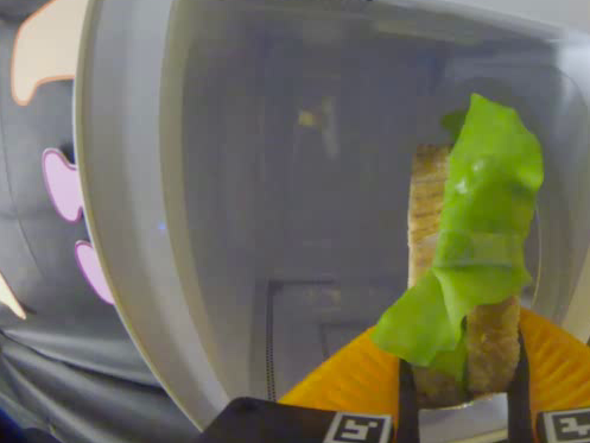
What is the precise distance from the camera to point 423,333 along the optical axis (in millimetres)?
104

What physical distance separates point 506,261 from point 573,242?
7.9cm

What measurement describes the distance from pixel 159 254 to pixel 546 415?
0.423ft

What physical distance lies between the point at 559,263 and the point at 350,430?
14.2 cm

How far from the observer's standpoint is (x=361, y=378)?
10.2cm

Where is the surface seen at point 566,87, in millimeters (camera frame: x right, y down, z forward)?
(124, -70, 134)

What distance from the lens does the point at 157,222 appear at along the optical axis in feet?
0.43

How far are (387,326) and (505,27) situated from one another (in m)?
0.14

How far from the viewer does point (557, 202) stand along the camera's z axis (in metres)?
0.15

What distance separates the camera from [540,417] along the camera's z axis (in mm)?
62

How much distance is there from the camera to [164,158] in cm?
12.4

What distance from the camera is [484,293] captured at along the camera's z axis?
98 millimetres

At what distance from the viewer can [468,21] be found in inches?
4.86

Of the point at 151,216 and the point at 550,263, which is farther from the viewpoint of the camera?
the point at 550,263

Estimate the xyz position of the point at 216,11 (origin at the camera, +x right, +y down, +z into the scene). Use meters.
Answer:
(-0.040, -0.088, 0.130)

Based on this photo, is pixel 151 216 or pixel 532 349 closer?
pixel 532 349

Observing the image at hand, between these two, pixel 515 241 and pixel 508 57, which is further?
pixel 508 57
